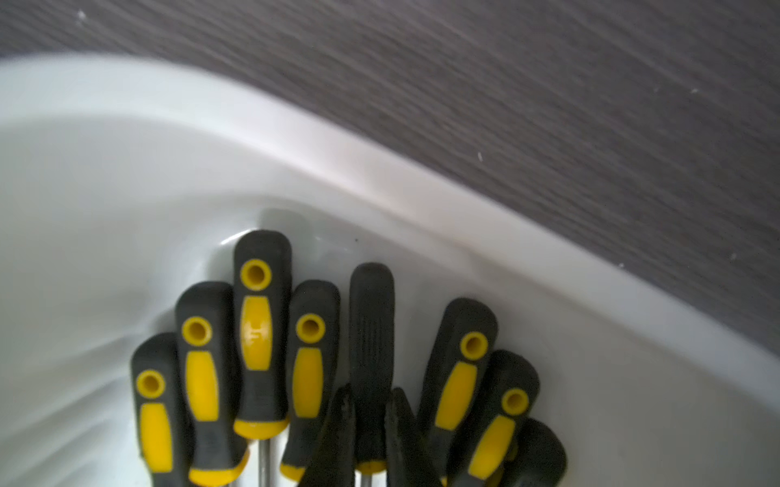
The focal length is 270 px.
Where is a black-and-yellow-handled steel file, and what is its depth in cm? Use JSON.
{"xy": [313, 335], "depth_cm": 8.2}
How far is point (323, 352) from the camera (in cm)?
8.2
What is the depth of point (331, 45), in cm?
8.8
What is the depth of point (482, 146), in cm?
9.4
